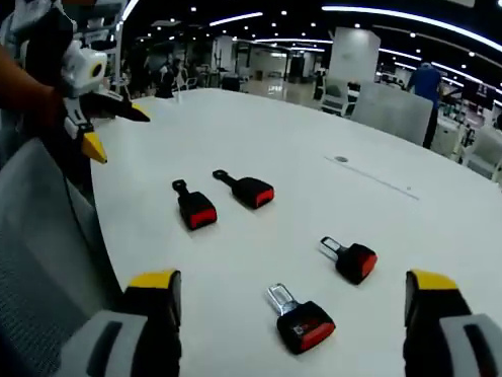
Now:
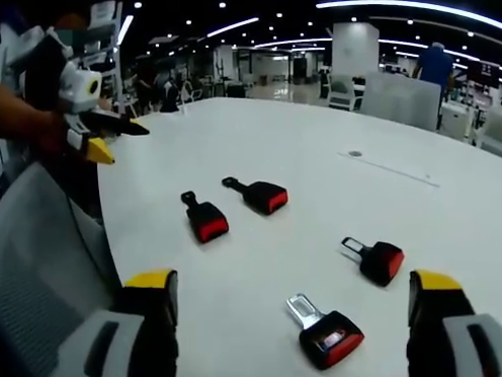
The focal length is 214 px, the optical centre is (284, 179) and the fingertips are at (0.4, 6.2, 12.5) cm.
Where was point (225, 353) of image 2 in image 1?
[209, 338]
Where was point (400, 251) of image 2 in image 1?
[373, 254]
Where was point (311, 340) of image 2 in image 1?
[287, 326]
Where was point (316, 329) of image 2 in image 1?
[292, 317]
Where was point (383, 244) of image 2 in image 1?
[358, 246]
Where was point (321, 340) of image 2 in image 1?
[296, 327]
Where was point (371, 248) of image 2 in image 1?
[348, 249]
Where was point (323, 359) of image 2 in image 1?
[298, 344]
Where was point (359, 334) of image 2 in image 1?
[331, 324]
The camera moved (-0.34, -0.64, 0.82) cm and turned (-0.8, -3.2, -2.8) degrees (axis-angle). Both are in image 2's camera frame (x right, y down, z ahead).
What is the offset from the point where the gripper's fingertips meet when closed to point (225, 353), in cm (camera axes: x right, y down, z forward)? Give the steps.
Match in image 1: (209, 338)
Lens distortion: too large to triangulate
Estimated depth ≈ 15.3 cm
Right of the camera ≈ -5.9 cm
Down from the camera ≈ 17.1 cm
Offset = (right, down, depth) - fingertips = (-5.9, 17.1, 15.3) - (0.4, 6.2, 12.5) = (-6.3, 10.9, 2.8) cm
Between the fingers? no
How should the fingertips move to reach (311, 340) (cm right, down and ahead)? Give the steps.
Match in image 1: (287, 326)
Lens distortion: too large to triangulate
Estimated depth ≈ 15.1 cm
Right of the camera ≈ 2.4 cm
Down from the camera ≈ 14.4 cm
Offset = (right, down, depth) - fingertips = (2.4, 14.4, 15.1) - (0.4, 6.2, 12.5) = (2.0, 8.2, 2.6) cm
Between the fingers? no
